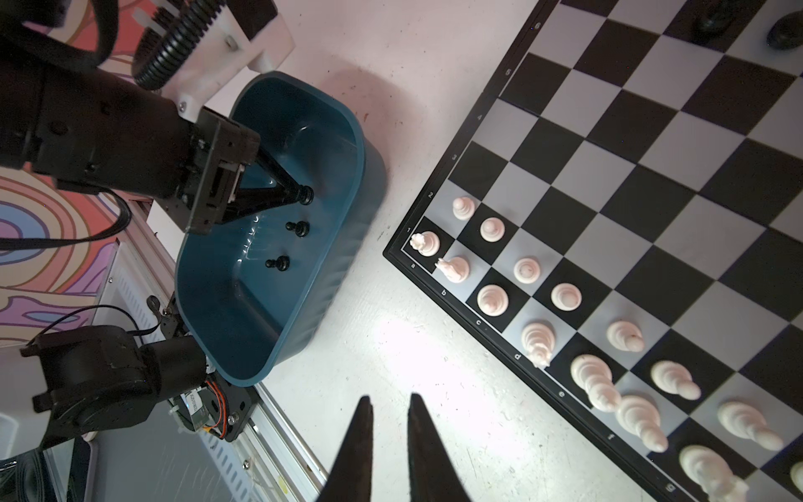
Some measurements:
fingertips nearer the black pawn at (280, 264) or the board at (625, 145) - The board
